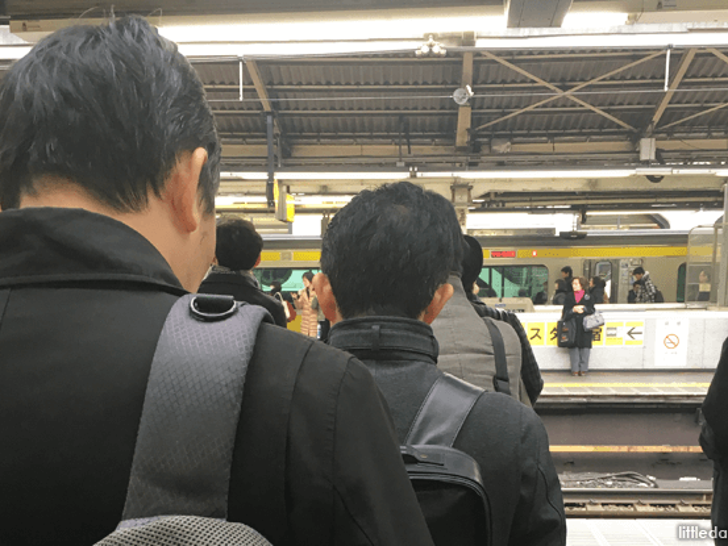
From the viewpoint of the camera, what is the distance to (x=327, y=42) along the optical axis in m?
3.47

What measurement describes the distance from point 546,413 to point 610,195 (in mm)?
6933

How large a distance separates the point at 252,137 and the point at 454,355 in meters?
8.65

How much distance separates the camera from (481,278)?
1176 cm

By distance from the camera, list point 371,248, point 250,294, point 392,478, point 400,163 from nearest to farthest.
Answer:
point 392,478 < point 371,248 < point 250,294 < point 400,163

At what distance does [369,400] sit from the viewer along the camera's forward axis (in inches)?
20.4

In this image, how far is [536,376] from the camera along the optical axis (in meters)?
2.19

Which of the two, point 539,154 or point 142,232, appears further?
point 539,154

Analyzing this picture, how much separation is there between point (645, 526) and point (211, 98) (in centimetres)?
765

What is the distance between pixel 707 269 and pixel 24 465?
39.0 ft

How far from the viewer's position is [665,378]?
317 inches

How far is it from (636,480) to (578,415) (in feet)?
3.67

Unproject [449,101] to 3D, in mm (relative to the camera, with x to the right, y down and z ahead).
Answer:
(1350, -2697, 8519)

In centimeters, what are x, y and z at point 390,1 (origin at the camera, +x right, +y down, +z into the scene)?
(16, -167, 333)

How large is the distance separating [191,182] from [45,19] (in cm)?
373

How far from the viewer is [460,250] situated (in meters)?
1.40

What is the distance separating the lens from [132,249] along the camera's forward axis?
55 cm

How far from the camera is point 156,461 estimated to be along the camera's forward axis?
0.44 meters

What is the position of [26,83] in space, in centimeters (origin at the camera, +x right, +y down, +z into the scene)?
(-37, -21, 60)

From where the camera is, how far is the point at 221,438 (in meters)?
0.45

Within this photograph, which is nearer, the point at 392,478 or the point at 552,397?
the point at 392,478

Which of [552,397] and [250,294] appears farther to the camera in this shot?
[552,397]

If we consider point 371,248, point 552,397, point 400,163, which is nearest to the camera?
point 371,248
